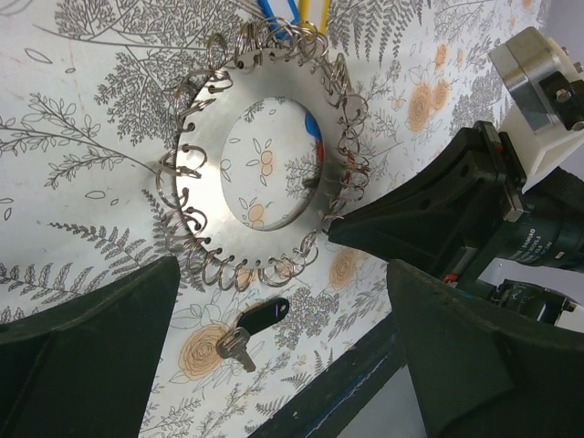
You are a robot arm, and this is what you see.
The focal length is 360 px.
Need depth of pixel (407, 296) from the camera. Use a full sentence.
Pixel (407, 296) sits 4.9 inches from the camera.
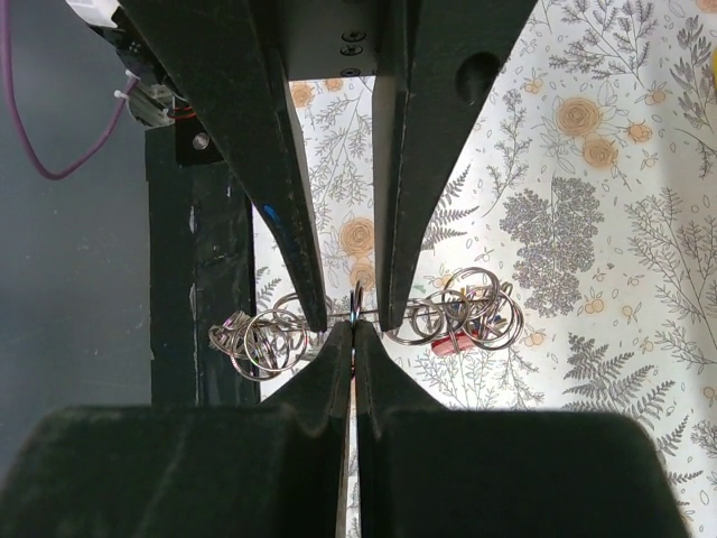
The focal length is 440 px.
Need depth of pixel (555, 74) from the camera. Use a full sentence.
Pixel (555, 74) sits 16.8 inches from the camera.
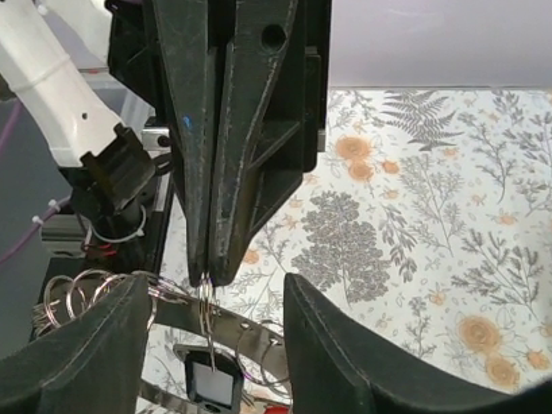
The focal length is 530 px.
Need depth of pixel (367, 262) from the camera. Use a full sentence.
Pixel (367, 262) sits 23.7 inches from the camera.
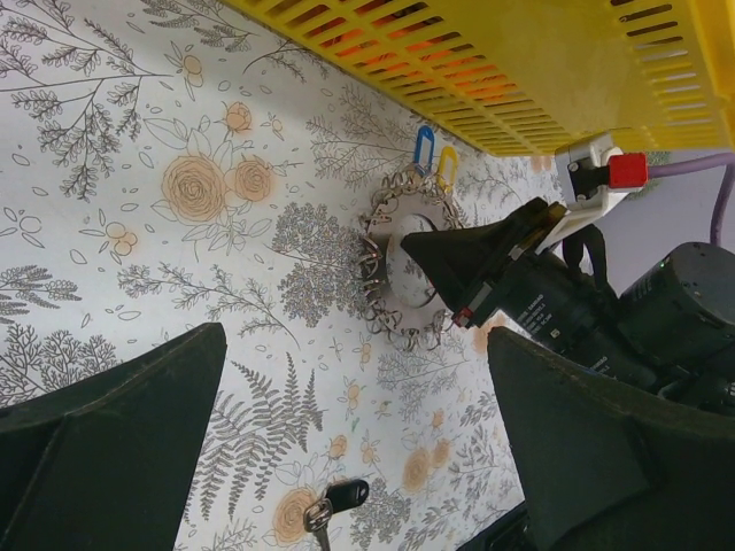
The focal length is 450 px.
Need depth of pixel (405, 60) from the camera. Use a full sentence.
Pixel (405, 60) sits 11.9 inches from the camera.
